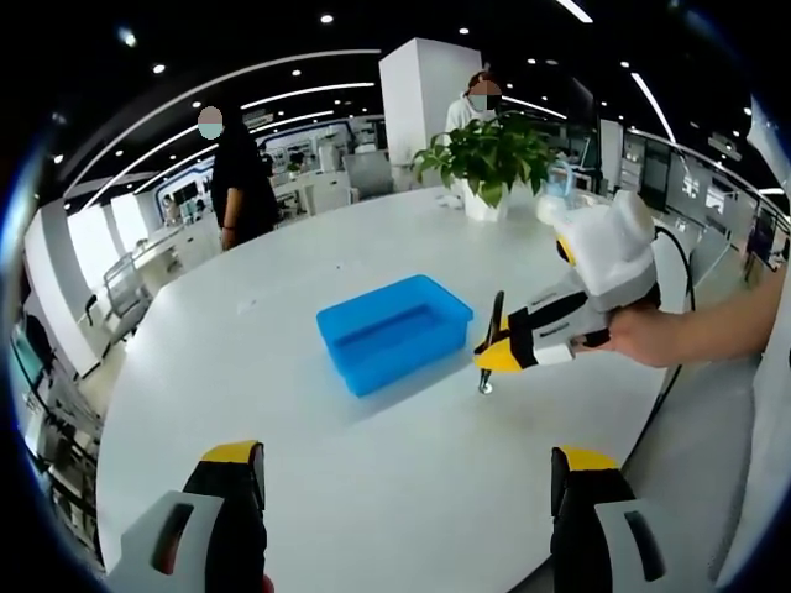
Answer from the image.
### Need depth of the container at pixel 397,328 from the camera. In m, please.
0.374 meters

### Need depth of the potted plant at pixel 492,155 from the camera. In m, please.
0.499 meters

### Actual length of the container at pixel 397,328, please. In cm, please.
18.3 centimeters

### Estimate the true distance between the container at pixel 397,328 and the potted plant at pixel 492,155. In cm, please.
46.6 centimeters

